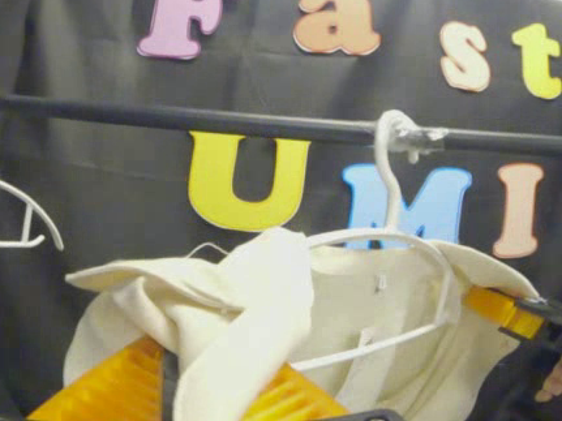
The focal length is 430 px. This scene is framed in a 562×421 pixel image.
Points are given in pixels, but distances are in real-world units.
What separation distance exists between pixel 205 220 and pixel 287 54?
0.563m

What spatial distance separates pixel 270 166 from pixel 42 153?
627mm

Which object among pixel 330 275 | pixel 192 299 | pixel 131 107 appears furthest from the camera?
pixel 131 107

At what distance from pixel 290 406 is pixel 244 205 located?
3.212ft

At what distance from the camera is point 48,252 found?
0.996m

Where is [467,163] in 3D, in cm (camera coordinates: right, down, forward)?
(54.6, -12.1, 112.7)

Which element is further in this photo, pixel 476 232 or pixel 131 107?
pixel 476 232

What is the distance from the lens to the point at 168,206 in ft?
3.449

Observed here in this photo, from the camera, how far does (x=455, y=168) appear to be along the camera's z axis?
1.116 meters

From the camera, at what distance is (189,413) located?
0.095 meters

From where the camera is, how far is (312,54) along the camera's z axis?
3.576 ft

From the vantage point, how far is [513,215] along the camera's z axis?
3.808 ft

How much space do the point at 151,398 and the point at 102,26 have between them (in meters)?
1.231

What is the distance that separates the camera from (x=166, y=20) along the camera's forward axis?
1.039 m

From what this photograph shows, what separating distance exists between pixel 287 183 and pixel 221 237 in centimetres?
23.4

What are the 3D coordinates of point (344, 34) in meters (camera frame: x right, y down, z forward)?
(0.205, -0.556, 1.094)

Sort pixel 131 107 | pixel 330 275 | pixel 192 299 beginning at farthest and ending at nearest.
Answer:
pixel 131 107 > pixel 330 275 > pixel 192 299

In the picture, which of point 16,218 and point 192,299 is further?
point 16,218

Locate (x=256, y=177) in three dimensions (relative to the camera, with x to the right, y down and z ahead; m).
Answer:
(-0.064, -0.095, 1.073)

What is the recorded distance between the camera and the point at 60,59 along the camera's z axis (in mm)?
1001

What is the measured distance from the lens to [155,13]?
1.037 m

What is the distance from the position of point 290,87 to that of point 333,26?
0.256 m
